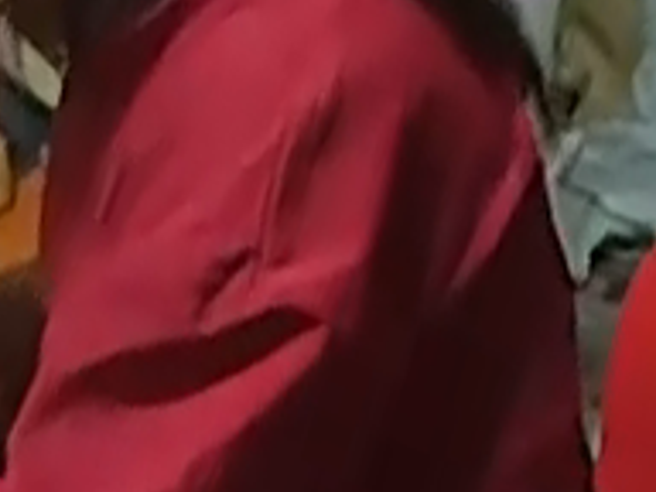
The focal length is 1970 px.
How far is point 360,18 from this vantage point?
2.437ft

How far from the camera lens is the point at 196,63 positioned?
0.766 meters

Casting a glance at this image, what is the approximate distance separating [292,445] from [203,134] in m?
0.129

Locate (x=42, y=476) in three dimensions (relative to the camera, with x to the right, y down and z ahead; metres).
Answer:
(-0.101, 0.082, 0.693)

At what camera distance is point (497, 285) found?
87.8cm

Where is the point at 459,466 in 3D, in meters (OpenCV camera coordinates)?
(0.049, 0.082, 0.741)

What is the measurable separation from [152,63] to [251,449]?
16.0 cm

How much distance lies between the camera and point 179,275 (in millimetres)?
655

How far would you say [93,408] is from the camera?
67.6 cm

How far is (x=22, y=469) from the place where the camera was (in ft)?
2.287

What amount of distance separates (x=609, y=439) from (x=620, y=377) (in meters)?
0.069

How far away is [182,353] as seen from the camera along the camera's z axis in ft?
2.182

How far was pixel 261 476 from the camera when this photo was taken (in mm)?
731

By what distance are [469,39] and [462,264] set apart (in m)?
0.109

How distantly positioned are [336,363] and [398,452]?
5.0 cm

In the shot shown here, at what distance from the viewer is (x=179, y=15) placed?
76.7 cm

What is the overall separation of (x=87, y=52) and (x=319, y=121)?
129mm

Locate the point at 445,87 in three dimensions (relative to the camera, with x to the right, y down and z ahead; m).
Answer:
(0.045, -0.062, 0.776)
